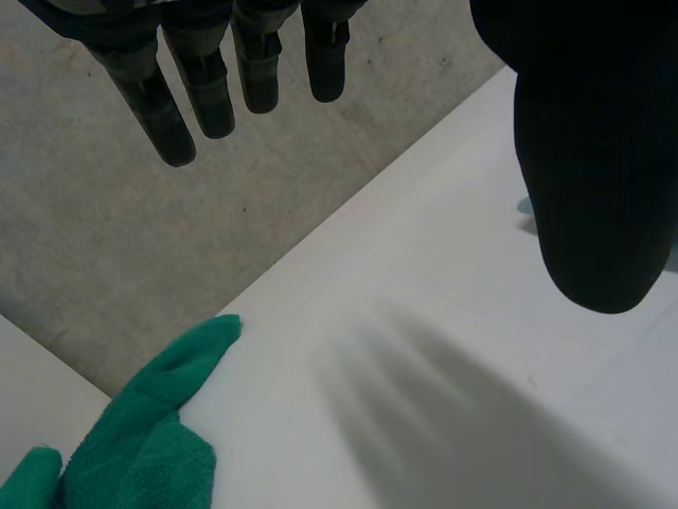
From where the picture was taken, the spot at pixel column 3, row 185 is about 564 millimetres away.
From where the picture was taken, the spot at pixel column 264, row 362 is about 425 millimetres away.
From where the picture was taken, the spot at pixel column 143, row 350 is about 665 millimetres away.
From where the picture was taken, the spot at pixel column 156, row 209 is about 627 millimetres away.
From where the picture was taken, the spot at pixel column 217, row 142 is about 631 millimetres away.
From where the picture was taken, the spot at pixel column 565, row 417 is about 192 millimetres away.
